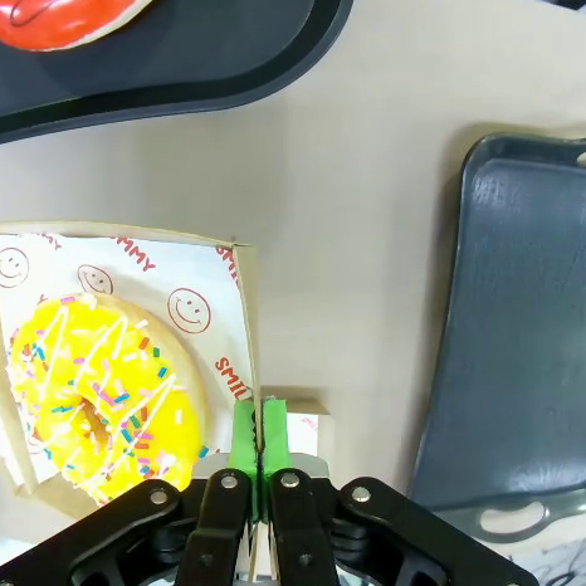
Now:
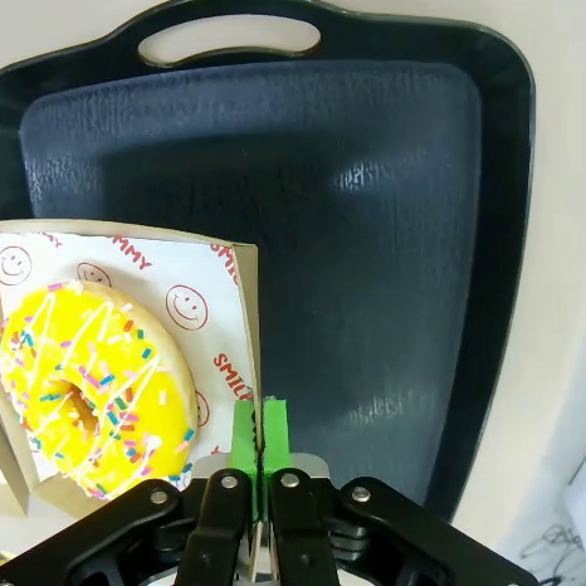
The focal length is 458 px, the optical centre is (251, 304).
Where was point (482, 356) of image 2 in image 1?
out of view
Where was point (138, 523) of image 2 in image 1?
on the gripper
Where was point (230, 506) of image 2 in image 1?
on the gripper
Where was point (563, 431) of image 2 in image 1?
out of view
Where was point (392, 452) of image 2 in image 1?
out of view
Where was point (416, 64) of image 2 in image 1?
out of view
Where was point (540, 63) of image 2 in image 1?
out of view
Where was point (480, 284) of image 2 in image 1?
out of view
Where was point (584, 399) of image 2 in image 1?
out of view
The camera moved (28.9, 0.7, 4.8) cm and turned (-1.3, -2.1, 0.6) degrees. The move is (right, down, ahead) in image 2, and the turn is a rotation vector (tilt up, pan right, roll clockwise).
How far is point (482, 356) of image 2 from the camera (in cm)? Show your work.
Same point in image 1: out of view, so can't triangulate
Depth ≈ 24.3 cm
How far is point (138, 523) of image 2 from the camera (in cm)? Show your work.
Same point in image 1: it moves with the camera, so can't triangulate
Depth ≈ 8.7 cm
